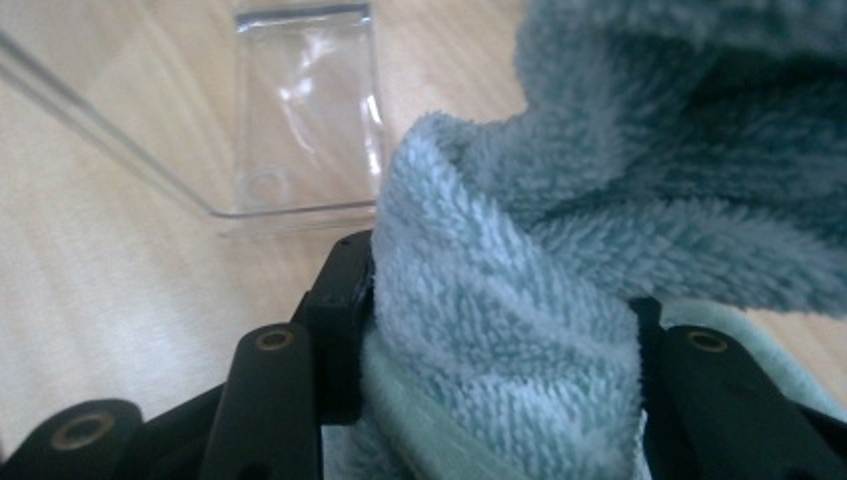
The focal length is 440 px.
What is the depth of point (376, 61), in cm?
14.6
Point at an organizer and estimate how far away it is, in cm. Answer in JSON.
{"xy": [300, 111], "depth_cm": 14.0}
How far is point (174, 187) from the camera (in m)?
0.13
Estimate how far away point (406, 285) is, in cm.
6.9
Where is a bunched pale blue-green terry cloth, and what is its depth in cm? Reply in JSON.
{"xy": [560, 201], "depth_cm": 6.0}
